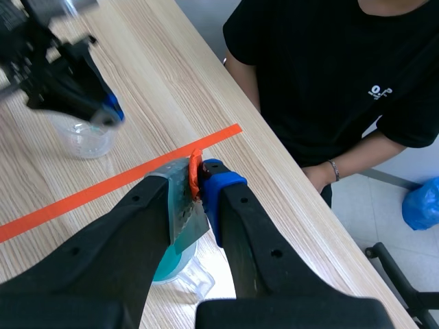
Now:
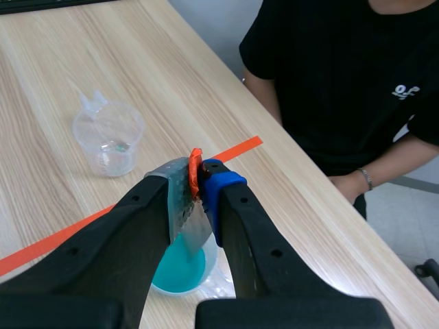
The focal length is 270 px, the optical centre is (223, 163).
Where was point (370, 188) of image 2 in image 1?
[337, 179]
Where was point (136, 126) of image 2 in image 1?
hidden
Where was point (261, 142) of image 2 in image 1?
[241, 130]
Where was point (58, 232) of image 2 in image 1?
[26, 215]
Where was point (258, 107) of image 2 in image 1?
[240, 94]
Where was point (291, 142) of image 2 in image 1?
[270, 132]
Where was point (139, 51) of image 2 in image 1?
[117, 21]
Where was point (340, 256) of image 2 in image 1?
[308, 244]
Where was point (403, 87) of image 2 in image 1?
[378, 88]
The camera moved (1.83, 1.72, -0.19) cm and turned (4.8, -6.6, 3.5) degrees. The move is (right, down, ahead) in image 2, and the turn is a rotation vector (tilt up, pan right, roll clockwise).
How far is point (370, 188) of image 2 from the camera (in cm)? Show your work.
Match in image 1: (337, 179)
Lens distortion: small
Without the rotation = (337, 179) rotated by (-4.8, 6.6, -3.5) degrees = (378, 195)
Disparity in x = 378 − 370 = 8 px, too small to triangulate
Depth by eye ≈ 67.1 cm
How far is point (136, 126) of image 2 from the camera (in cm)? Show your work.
Match in image 1: hidden, so can't triangulate
Depth by eye ≈ 41.9 cm
